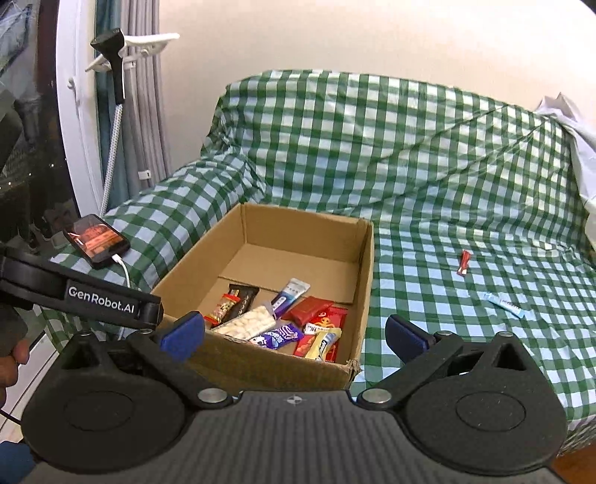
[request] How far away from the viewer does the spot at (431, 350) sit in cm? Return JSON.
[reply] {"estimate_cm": 7.7}
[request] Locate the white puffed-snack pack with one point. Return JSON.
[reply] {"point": [246, 322]}
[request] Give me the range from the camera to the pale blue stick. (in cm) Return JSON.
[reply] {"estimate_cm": 48.0}
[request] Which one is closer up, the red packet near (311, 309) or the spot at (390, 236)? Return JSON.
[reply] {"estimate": "red packet near (311, 309)"}
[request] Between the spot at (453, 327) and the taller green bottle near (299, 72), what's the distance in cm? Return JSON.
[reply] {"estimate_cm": null}
